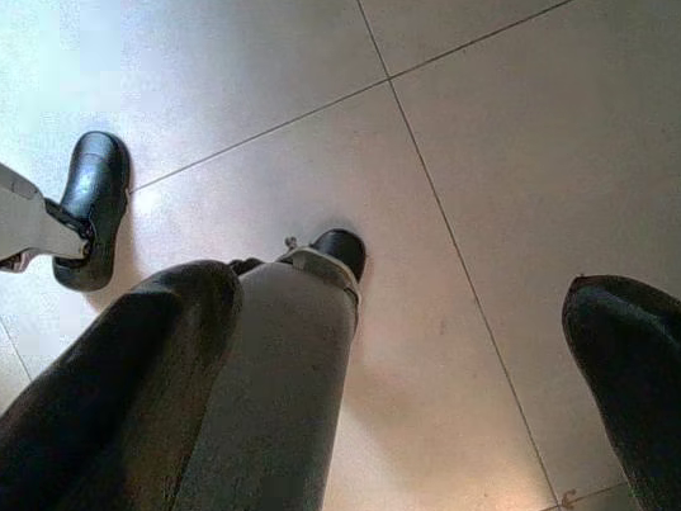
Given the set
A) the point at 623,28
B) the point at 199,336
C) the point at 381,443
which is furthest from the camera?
the point at 381,443

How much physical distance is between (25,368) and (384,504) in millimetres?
491

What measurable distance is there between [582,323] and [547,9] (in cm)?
57.6

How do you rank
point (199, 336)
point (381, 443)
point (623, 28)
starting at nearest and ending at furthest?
1. point (199, 336)
2. point (623, 28)
3. point (381, 443)

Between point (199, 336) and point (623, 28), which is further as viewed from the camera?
point (623, 28)

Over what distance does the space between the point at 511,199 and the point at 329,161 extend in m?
0.217

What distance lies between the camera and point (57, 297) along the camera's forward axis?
0.661 m

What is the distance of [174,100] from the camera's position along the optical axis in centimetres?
61.1

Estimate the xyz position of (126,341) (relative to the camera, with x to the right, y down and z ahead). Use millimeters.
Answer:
(-27, 11, 67)

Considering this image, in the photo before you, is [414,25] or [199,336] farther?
[414,25]

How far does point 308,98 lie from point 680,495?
574mm

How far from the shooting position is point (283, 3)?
1.904 ft

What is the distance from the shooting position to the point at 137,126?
620 millimetres

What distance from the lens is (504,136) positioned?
1.895 feet

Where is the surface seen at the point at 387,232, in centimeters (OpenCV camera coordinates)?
(5.6, -2.7, 60.6)

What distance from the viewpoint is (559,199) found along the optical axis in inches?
22.94

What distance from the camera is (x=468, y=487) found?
0.644 metres

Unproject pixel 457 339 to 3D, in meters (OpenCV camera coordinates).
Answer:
(0.141, 0.101, 0.617)

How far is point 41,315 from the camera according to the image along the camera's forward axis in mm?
666

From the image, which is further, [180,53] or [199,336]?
[180,53]

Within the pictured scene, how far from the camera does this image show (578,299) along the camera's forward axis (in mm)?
93

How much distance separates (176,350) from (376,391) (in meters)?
0.587

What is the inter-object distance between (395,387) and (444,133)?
31.0 centimetres
